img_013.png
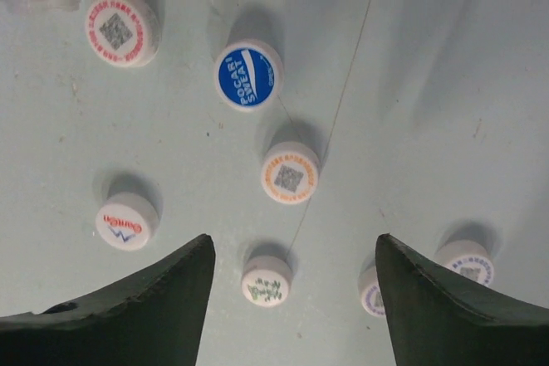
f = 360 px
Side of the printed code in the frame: left.
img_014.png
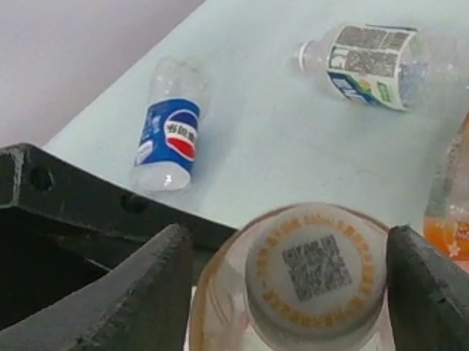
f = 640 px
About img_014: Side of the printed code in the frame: right.
